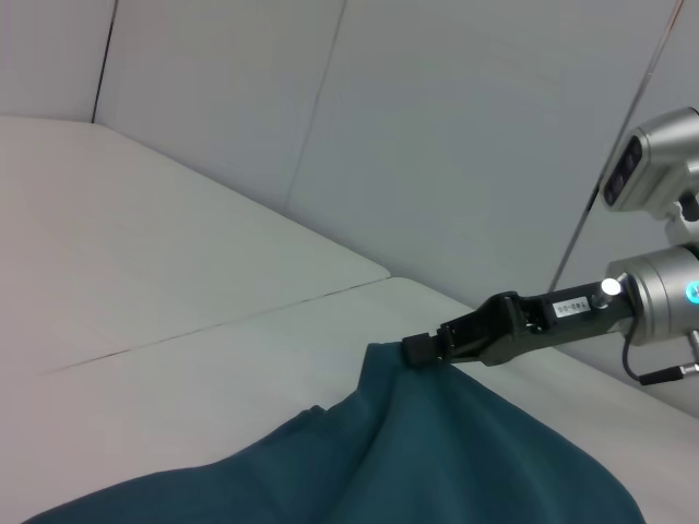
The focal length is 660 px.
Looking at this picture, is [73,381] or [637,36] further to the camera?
[637,36]

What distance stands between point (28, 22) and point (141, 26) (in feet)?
0.54

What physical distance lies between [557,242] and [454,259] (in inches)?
5.07

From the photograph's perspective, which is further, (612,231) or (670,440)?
(612,231)

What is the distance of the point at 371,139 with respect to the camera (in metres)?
0.89

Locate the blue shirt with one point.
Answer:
(437, 459)

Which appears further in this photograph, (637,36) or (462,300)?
(462,300)

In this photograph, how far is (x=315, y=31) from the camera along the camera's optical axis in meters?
0.91

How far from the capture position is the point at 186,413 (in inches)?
16.81

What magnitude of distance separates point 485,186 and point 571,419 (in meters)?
0.32

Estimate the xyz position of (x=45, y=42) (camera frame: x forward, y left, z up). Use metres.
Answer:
(0.980, 0.433, 0.328)

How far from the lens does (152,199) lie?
2.731ft

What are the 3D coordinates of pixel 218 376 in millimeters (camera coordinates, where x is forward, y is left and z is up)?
(483, 89, -80)

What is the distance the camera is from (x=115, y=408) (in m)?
0.41

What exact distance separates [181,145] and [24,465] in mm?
769

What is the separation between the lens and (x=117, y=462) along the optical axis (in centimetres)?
36.4

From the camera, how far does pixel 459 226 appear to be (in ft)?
2.77

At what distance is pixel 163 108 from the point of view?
1.05 metres
